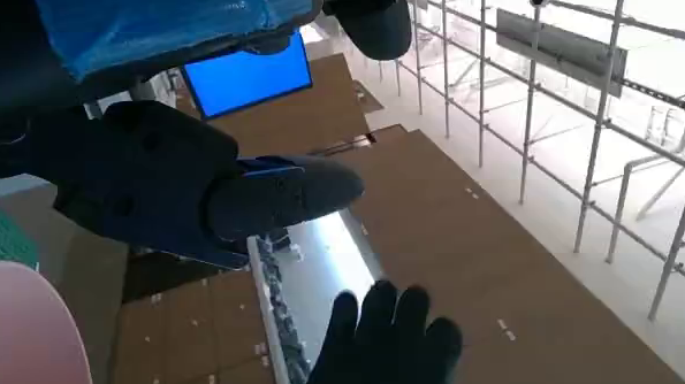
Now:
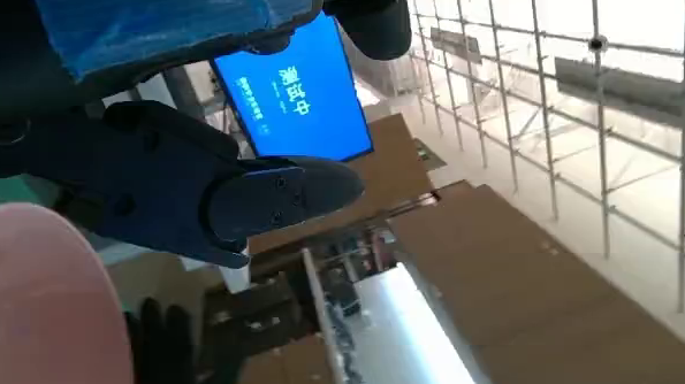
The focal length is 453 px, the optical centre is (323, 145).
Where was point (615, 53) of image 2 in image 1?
[553, 10]
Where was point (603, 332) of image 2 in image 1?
[510, 270]
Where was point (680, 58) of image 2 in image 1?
[611, 20]
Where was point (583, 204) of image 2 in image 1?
[506, 153]
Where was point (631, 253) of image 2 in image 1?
[542, 200]
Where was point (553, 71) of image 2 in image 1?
[494, 23]
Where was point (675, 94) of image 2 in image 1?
[600, 55]
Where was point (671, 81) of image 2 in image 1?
[599, 41]
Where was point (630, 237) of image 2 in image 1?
[543, 186]
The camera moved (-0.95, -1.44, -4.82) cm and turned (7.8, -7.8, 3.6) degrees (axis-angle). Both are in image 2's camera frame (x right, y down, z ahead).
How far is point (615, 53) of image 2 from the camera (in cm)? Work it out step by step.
In image 1: (553, 10)
Lens distortion: small
Without the rotation = (553, 10) rotated by (-7.8, 7.8, -3.6) degrees = (619, 50)
Disparity in x = 619 − 615 = 4 px, too small to triangulate
Depth by eye ≈ 303.8 cm
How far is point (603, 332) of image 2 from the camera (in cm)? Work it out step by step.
In image 1: (510, 270)
Lens distortion: small
Without the rotation = (510, 270) rotated by (-7.8, 7.8, -3.6) degrees = (610, 336)
Disparity in x = 610 − 603 = 7 px, too small to triangulate
Depth by eye ≈ 247.0 cm
